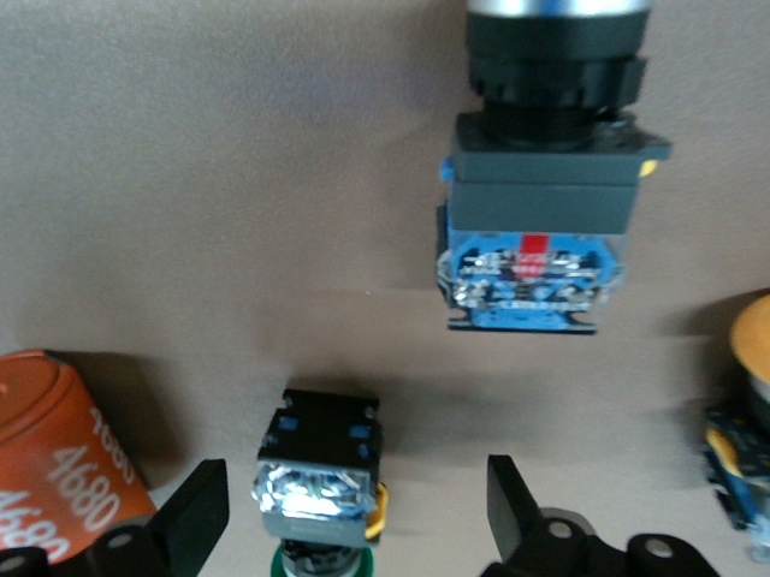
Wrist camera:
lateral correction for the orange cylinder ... left 8.7 cm
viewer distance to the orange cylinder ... 14.2 cm
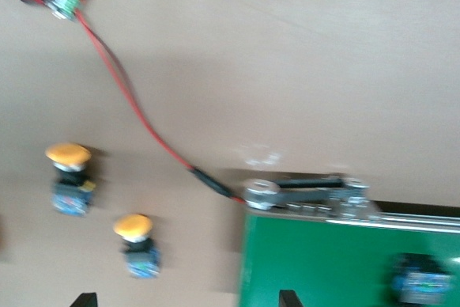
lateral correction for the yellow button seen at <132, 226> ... left 8.2 cm
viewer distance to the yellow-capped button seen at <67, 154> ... 33.1 cm
